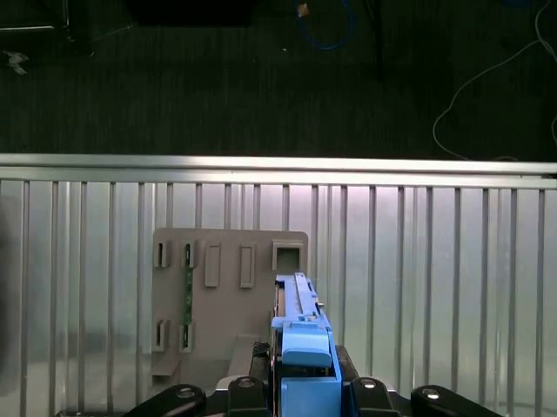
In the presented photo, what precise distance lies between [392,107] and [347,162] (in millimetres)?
938

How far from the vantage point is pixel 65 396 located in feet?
1.542

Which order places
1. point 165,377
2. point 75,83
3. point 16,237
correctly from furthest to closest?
point 75,83
point 16,237
point 165,377

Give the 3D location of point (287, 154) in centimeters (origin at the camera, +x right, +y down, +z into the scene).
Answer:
(3.3, -21.8, 127.9)

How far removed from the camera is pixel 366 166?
472 mm

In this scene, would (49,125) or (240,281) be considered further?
(49,125)

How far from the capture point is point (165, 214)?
18.47 inches

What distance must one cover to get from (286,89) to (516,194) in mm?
957

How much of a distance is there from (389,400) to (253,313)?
37.5cm

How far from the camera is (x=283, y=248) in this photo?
43.5 cm

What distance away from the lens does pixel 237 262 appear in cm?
45.8

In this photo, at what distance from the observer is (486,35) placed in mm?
1296

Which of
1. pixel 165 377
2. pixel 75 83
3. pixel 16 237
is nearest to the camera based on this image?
pixel 165 377

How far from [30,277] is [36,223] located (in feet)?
0.245

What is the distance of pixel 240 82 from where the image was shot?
1.272 meters

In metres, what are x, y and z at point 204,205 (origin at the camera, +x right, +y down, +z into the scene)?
(-0.102, -0.010, 0.469)

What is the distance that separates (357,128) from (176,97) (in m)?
0.682

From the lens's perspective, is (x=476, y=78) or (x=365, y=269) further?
(x=476, y=78)

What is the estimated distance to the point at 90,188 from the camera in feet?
1.532

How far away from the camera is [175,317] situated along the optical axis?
46.1cm

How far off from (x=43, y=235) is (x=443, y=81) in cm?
136.0

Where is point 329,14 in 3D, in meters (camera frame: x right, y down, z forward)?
(0.189, -0.743, 1.276)

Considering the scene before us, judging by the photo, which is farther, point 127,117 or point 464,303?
point 127,117
